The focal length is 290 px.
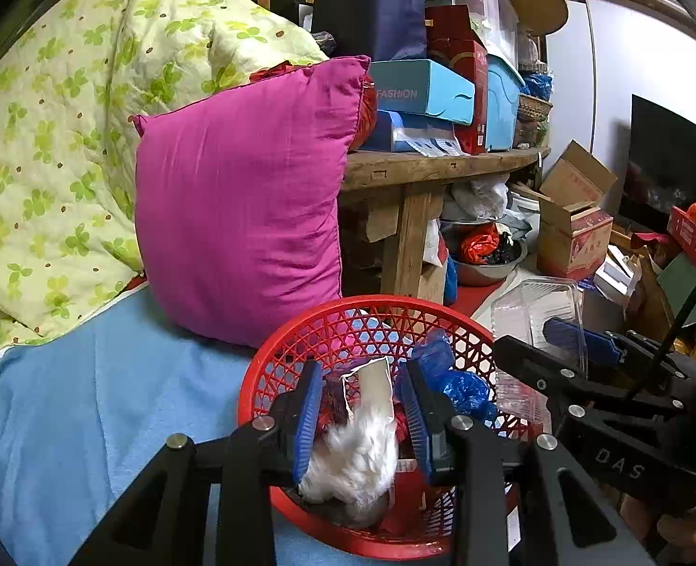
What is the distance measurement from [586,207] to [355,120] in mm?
1585

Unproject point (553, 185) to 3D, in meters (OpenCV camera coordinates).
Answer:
(1.280, -0.630, 1.407)

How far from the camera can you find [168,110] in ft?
1.488

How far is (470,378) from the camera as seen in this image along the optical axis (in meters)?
0.237

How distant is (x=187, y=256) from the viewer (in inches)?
12.35

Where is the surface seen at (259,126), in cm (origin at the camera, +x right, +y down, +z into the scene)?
(-8.8, -15.5, 24.8)

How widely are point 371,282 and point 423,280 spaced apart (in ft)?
0.780

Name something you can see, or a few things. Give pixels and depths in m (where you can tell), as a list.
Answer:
- green clover quilt (53, 126)
- magenta pillow (242, 196): 0.271 m
- clear plastic clamshell box (534, 314)
- red mesh basket (360, 319)
- blurred white tissue wad (355, 456)

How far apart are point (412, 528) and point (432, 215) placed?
1.960ft

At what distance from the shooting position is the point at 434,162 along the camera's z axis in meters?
0.473

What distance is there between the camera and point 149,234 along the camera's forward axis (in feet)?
1.092

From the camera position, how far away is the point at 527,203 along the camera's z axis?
4.539 feet

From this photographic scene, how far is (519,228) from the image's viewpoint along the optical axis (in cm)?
132.4

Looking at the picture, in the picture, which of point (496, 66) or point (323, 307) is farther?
point (496, 66)

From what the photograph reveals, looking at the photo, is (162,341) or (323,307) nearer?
(323,307)

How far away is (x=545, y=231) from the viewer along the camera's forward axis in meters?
1.240

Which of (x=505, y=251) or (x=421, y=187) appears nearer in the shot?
(x=421, y=187)

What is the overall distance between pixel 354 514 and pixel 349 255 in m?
0.608
